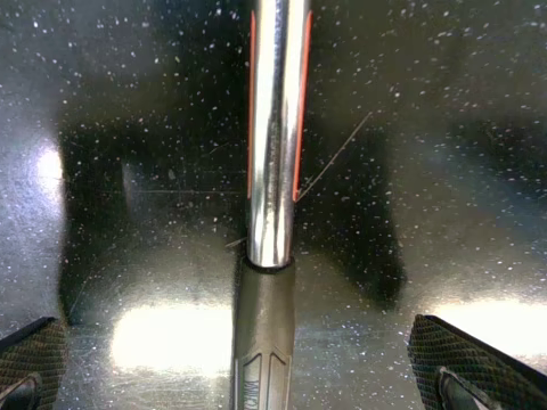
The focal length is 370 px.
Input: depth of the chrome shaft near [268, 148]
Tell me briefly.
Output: Maybe 8.1 cm.
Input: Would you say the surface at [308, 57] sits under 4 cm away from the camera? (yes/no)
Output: No.
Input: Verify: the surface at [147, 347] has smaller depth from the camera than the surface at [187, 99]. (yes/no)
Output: No.
